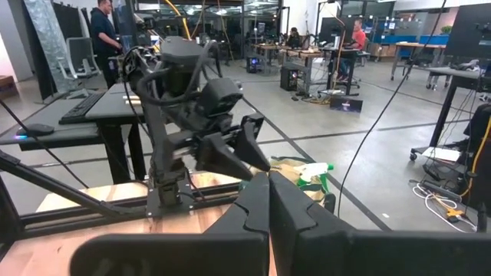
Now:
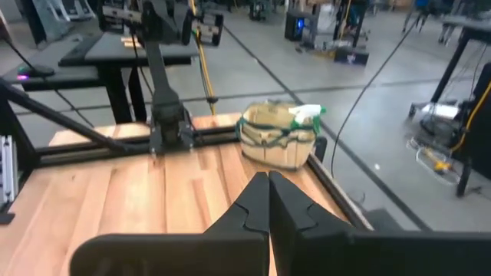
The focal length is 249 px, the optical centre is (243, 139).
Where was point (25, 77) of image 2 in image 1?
[23, 137]
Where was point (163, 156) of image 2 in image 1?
[161, 219]
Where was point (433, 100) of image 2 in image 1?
[432, 145]
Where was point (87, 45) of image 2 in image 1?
[90, 103]
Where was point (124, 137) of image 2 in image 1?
[119, 199]
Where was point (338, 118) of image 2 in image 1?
[341, 165]
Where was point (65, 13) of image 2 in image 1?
[73, 71]
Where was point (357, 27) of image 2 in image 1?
[348, 76]
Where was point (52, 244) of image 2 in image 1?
out of view
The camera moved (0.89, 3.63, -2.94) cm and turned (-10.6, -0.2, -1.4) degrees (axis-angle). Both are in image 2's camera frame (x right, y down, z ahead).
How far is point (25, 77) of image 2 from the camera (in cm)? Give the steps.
Match in image 1: (23, 137)
Lens distortion: small
Without the rotation = (23, 137) rotated by (10.6, 0.2, 1.4) degrees = (21, 85)
Disparity in y = 85 - 77 = 8 px, too small to triangulate
Depth by eye ≈ 96.3 cm
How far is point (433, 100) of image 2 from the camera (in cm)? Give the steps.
Match in image 1: (432, 145)
Lens distortion: small
Without the rotation = (432, 145) rotated by (10.6, 0.2, 1.4) degrees = (436, 103)
Disparity in x = 436 - 433 = 3 px, too small to triangulate
Depth by eye ≈ 275.2 cm
